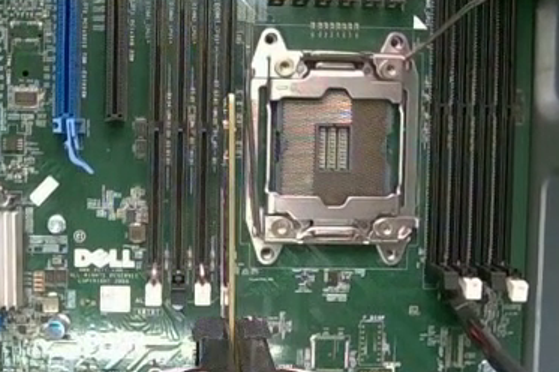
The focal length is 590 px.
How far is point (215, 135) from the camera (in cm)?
26.0
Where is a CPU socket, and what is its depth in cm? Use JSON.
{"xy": [334, 114], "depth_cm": 26.1}
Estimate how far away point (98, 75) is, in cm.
26.0
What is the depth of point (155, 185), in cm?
26.0
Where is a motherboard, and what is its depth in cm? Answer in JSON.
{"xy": [188, 122], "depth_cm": 26.0}
